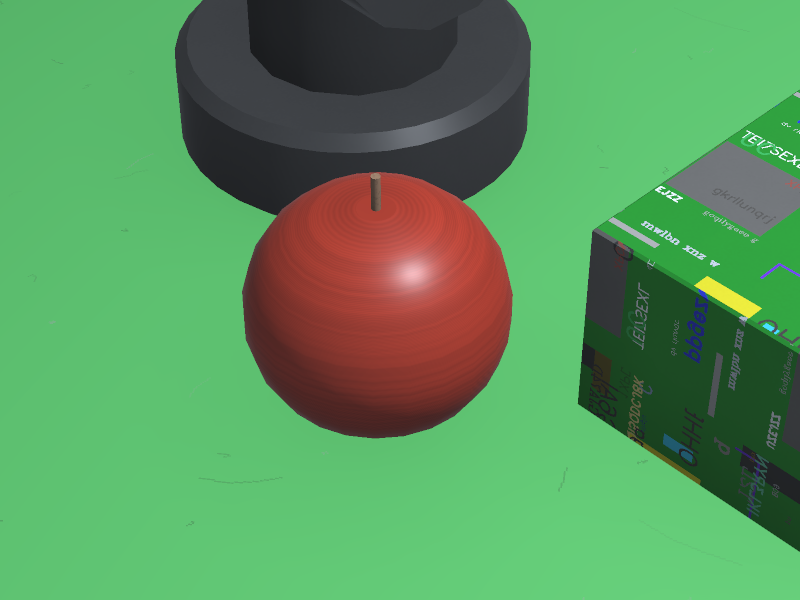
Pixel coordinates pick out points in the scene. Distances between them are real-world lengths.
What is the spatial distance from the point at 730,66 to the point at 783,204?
0.166 m

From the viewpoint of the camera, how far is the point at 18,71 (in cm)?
63.0

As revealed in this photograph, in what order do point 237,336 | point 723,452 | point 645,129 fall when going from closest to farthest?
point 723,452, point 237,336, point 645,129

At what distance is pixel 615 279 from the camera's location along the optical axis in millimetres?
472

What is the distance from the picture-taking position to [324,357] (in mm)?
463

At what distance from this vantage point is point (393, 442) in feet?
1.642

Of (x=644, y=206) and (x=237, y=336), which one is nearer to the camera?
(x=644, y=206)

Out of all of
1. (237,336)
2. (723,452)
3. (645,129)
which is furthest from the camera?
(645,129)

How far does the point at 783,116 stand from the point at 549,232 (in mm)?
90

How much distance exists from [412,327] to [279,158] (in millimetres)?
111

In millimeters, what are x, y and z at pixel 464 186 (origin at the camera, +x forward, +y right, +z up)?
(568, 20, 34)

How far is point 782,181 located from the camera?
48.3 cm

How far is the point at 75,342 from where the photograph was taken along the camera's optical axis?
53.0cm

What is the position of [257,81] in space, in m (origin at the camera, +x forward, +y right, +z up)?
(0.565, -0.043, 0.066)

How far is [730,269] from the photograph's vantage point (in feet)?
1.499

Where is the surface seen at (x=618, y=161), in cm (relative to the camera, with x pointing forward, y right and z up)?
(59.2, 6.9, 4.4)

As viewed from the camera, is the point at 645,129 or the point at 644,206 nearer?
the point at 644,206

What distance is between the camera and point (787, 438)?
45.3 cm

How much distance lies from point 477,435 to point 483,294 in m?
0.050

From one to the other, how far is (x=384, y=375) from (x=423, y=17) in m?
0.120

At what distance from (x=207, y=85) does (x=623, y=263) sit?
6.26 inches

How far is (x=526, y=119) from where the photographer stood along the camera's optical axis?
59.3 centimetres

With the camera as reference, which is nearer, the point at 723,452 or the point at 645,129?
the point at 723,452
